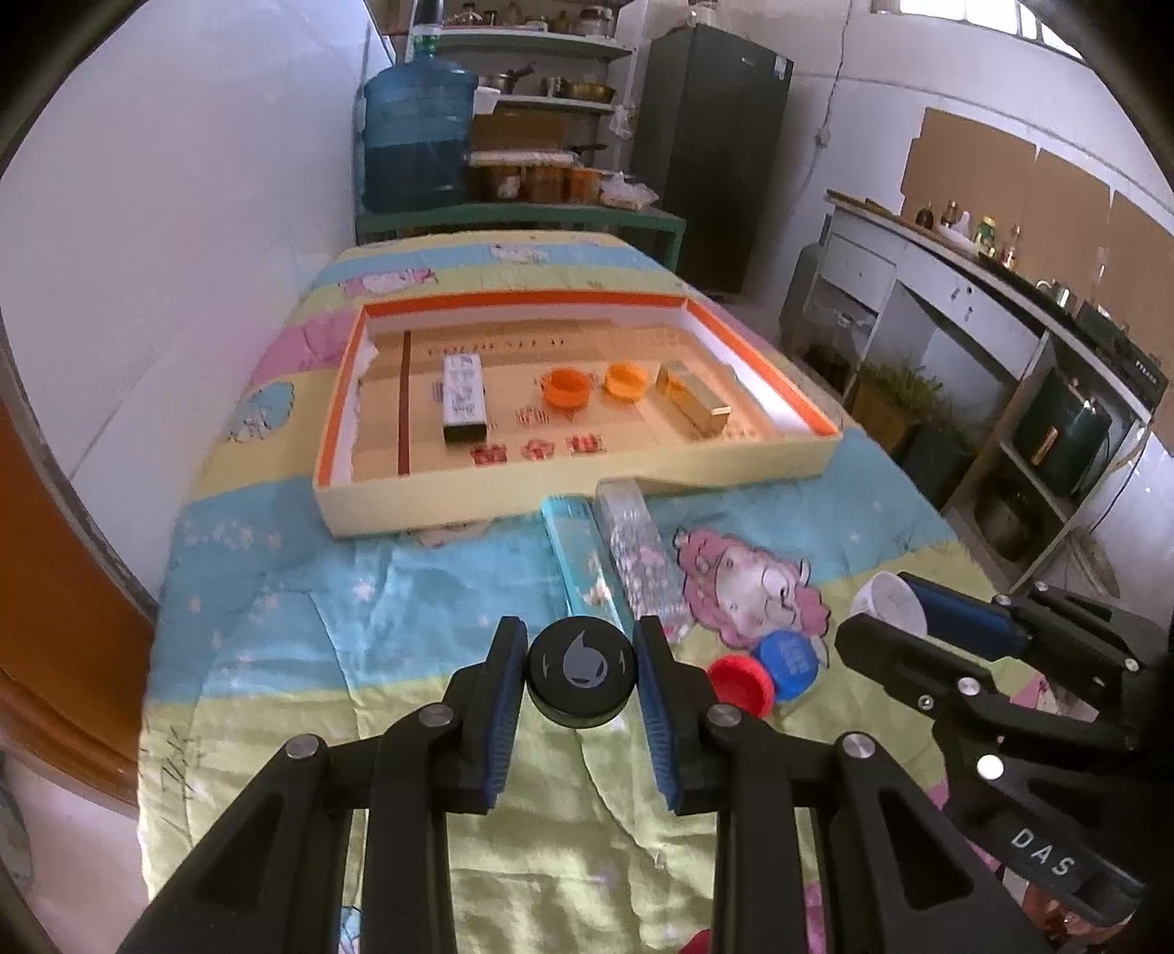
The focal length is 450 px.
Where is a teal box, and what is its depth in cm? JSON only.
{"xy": [580, 558], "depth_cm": 19.1}
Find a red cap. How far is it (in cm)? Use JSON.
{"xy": [742, 683], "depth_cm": 16.0}
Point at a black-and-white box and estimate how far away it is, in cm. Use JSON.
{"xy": [464, 398], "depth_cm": 25.5}
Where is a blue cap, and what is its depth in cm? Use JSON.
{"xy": [791, 663], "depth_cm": 16.2}
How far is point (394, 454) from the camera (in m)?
0.234
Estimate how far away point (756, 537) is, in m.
0.225
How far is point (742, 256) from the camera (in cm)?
199.3
